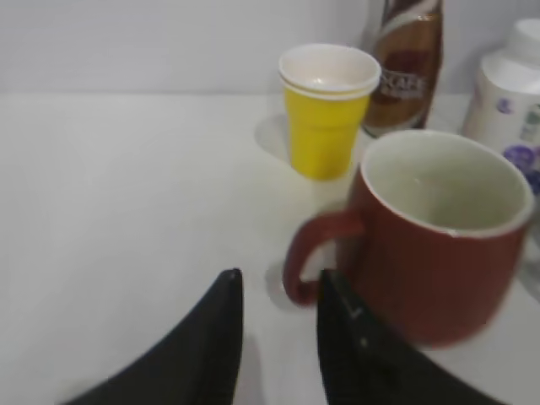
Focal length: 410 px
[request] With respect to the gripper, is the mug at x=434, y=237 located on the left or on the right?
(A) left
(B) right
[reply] B
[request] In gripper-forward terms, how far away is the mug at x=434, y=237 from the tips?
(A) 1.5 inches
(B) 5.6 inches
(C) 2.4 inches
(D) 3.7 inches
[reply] C
